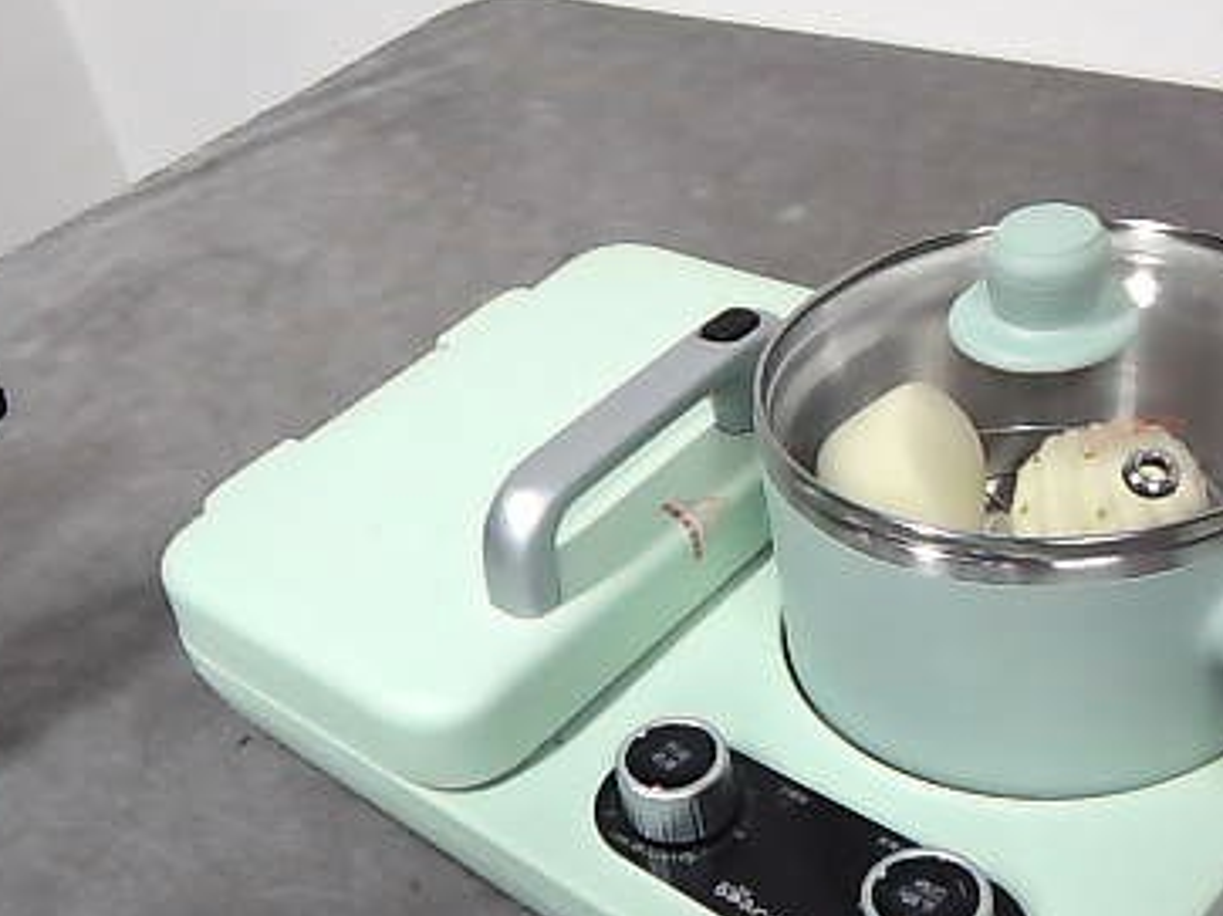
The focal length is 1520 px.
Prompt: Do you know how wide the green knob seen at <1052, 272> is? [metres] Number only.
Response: 0.039

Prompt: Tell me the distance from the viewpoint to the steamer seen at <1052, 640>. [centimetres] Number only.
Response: 38.3

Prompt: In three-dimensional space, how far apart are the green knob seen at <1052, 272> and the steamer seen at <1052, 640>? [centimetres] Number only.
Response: 9.4

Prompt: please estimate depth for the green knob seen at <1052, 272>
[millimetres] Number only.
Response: 389

